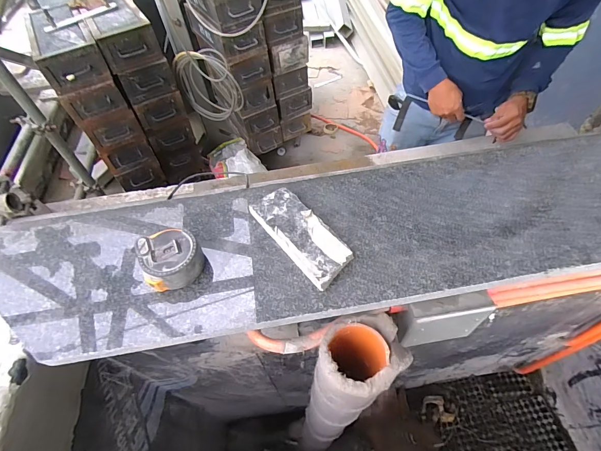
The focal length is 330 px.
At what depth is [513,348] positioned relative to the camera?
1038 millimetres

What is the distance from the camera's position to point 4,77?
1.295m

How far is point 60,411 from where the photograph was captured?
0.437 metres

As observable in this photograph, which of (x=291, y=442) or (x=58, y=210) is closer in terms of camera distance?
(x=58, y=210)

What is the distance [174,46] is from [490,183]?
68.09 inches

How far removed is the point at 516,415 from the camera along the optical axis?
1250 mm

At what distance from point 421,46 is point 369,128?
1544mm

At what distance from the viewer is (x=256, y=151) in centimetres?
200.2

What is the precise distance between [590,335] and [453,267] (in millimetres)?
833

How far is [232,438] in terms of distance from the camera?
117.8 centimetres

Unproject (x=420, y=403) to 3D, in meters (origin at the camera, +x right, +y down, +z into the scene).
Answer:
(0.458, 0.681, 1.272)

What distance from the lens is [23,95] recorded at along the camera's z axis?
138.6 cm

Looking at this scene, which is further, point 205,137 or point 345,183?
point 205,137

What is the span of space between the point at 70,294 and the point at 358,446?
1.083 meters

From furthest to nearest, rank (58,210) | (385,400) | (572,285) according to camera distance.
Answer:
(385,400)
(58,210)
(572,285)

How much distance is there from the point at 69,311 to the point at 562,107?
189.5 centimetres

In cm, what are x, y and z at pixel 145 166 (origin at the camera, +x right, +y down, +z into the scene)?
(-78.7, -29.8, 169.6)

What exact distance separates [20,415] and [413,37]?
1.109 m

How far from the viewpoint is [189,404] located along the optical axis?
2.849 feet

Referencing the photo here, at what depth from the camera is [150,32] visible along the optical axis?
1.346m

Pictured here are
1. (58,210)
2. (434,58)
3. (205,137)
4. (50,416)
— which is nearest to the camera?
(50,416)

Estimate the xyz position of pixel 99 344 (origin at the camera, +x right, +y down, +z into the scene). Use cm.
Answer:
(-22.5, 13.3, 37.4)

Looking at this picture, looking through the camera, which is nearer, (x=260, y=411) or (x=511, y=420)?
(x=260, y=411)
